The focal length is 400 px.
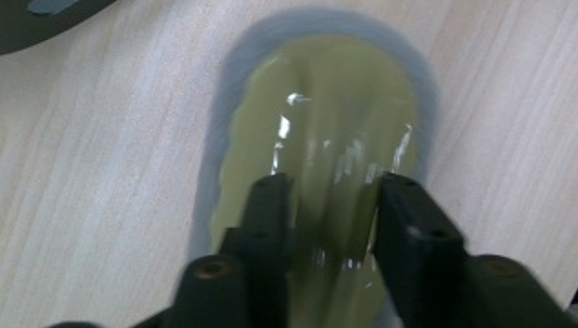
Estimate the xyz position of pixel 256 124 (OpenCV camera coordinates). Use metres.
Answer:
(-0.009, -0.011, 0.107)

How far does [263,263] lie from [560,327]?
48 millimetres

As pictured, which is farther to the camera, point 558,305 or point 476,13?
point 476,13

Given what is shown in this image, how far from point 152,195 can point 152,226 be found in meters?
0.012

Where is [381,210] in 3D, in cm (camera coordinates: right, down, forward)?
(2.3, 1.1, 9.5)

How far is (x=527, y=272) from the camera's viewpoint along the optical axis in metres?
0.068

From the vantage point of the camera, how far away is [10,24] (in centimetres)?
12.5

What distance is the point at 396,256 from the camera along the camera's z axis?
8.4 cm

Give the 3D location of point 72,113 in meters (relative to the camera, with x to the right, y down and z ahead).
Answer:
(-0.081, -0.019, 0.148)

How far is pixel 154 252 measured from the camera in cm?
15.5

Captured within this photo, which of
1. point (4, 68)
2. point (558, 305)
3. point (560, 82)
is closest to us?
point (558, 305)

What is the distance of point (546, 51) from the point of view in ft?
0.545

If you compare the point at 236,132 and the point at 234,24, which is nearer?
the point at 236,132

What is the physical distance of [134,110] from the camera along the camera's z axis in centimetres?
15.0

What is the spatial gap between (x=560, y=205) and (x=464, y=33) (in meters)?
0.087

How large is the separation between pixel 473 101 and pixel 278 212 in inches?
4.66

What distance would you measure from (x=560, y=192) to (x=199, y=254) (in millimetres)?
158

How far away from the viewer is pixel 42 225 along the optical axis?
0.490ft

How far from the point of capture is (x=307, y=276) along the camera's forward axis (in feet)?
0.332

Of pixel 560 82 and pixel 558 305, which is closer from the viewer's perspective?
pixel 558 305

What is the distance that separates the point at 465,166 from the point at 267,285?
12.4cm

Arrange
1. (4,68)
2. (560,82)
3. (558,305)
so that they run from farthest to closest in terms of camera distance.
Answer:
(560,82), (4,68), (558,305)

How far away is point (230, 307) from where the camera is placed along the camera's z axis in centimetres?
6.0
